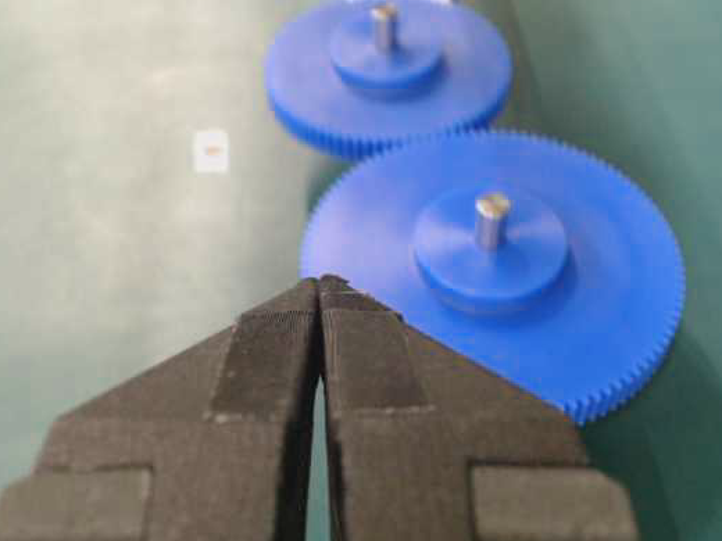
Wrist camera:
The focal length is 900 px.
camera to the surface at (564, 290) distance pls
35.3 cm.
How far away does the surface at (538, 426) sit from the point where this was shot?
8.8 cm.
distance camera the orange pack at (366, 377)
No orange pack in view, so I can't say.
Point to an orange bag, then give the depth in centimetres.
I'd need a view that shows the orange bag, and this one doesn't.
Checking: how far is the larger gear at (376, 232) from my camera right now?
37.8 cm.
